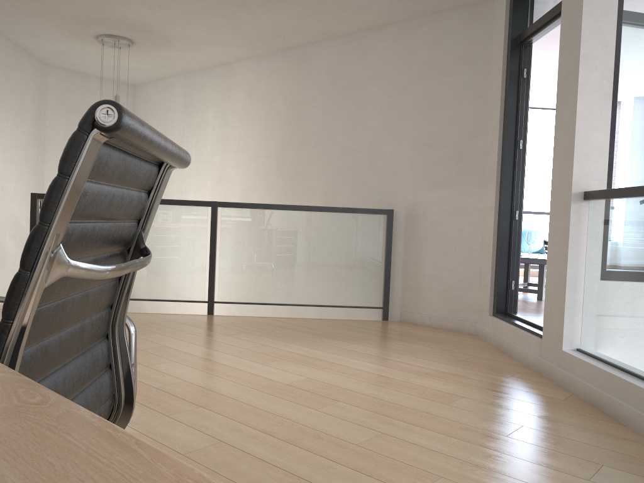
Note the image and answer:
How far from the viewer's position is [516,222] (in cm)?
421

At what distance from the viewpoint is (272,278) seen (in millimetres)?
4961

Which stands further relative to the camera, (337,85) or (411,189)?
(337,85)

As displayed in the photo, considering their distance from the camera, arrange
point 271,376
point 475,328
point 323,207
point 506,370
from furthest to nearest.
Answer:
point 323,207
point 475,328
point 506,370
point 271,376

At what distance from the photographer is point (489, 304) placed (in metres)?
4.30

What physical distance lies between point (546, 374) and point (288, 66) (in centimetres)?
414

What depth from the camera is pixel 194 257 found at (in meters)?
4.91

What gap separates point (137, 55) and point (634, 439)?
20.2 feet

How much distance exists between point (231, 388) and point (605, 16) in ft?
9.40

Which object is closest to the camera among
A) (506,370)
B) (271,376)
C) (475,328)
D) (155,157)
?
(155,157)

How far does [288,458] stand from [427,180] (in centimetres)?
329

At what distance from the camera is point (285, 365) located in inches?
131

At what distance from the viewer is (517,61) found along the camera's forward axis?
4.18 m

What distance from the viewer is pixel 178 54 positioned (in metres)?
6.37

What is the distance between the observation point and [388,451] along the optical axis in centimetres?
212

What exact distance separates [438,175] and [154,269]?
2.60 metres

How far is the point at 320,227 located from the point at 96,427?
15.4 feet

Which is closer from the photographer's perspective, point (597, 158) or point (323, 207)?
point (597, 158)

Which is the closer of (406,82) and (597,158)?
(597,158)

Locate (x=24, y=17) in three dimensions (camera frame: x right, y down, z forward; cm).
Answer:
(-287, -216, 538)

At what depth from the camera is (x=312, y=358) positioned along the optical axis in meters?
3.51

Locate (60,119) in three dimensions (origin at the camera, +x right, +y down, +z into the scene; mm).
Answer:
(-3408, -1583, 7257)

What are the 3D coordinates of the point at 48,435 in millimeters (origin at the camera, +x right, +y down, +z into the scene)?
(-139, 98, 283)
